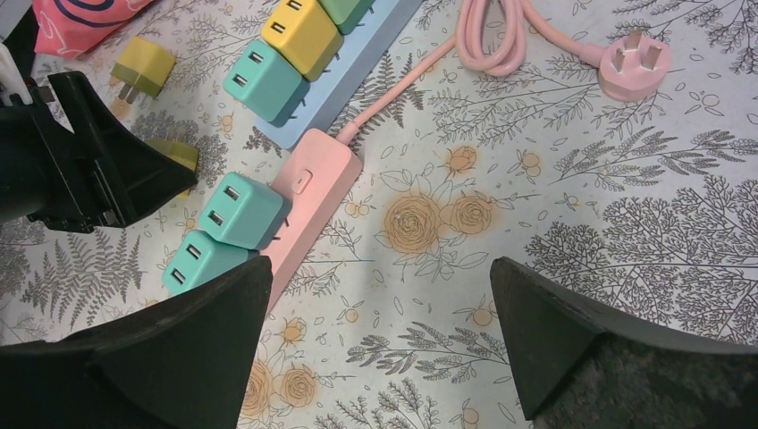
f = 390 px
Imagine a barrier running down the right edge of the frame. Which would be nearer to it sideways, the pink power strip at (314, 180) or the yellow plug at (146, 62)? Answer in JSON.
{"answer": "the pink power strip"}
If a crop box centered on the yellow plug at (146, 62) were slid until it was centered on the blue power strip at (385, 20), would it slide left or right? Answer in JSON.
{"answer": "right"}
